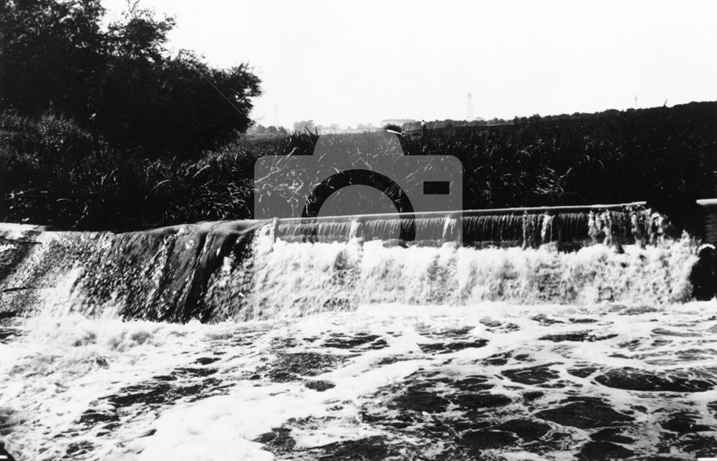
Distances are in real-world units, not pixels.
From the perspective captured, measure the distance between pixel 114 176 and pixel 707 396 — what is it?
7.17 m

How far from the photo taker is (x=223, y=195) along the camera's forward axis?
800 centimetres

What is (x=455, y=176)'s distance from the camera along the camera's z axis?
7230 mm

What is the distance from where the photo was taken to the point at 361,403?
145 inches

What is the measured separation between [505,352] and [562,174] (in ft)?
10.9

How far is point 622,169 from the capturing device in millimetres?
6969

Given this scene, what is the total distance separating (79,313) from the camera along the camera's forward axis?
6688mm

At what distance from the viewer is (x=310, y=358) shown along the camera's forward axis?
461 centimetres

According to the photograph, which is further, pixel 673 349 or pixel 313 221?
pixel 313 221

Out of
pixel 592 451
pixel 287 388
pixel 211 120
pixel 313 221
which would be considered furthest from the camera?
pixel 211 120

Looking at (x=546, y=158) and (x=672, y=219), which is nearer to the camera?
(x=672, y=219)

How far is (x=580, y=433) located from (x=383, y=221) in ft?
10.8

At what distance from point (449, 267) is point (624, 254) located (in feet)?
4.91

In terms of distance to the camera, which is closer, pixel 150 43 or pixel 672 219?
pixel 672 219

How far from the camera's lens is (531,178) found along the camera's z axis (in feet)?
23.6

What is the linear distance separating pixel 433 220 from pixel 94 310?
3700 mm

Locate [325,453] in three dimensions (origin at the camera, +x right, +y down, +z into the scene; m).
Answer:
(-0.16, 1.09, 3.05)

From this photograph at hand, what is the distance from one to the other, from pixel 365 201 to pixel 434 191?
806 millimetres

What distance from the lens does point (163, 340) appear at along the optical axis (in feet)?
18.3

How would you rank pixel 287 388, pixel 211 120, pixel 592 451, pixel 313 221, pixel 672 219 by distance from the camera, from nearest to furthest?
pixel 592 451 < pixel 287 388 < pixel 672 219 < pixel 313 221 < pixel 211 120

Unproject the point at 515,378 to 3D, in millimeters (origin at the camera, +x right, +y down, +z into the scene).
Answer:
(990, 933, 3949)

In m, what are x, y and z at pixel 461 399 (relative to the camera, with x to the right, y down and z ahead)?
(0.60, 0.99, 3.64)

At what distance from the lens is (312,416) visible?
3.53 metres
